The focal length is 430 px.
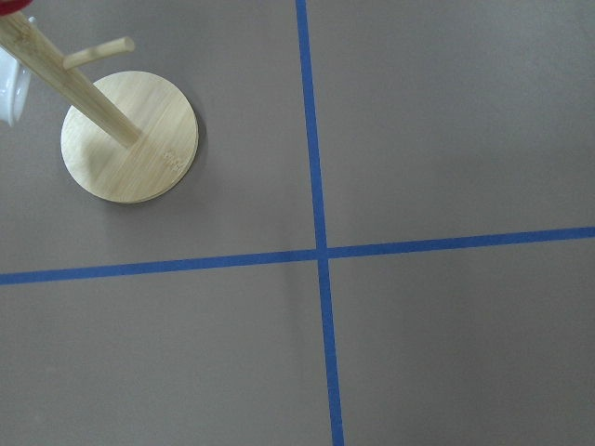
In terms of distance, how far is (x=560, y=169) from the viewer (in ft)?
1.340

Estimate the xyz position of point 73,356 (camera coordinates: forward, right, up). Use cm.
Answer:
(39.0, -20.2, -11.8)

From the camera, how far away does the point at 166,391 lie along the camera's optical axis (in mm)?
385

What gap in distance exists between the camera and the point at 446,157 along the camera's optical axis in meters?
0.411

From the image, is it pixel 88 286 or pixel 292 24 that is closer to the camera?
pixel 88 286

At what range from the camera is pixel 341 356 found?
38.7cm

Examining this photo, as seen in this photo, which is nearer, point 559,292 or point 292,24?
point 559,292

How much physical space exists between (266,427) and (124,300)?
0.172 metres

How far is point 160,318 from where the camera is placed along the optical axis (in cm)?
39.4

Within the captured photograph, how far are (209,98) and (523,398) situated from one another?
39.9 centimetres

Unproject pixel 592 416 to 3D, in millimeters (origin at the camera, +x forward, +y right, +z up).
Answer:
(378, 259, -169)

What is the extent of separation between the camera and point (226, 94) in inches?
16.64

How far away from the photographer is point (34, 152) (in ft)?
1.367

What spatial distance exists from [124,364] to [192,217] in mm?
145

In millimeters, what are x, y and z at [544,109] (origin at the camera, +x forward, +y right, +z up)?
(417, 238, 113)

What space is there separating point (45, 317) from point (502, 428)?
16.59 inches

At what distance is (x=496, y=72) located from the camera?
0.422 metres

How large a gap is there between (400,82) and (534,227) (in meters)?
0.186

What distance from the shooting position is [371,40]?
0.428 metres

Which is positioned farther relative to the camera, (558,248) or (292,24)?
(292,24)

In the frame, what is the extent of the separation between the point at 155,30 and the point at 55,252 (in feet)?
0.781
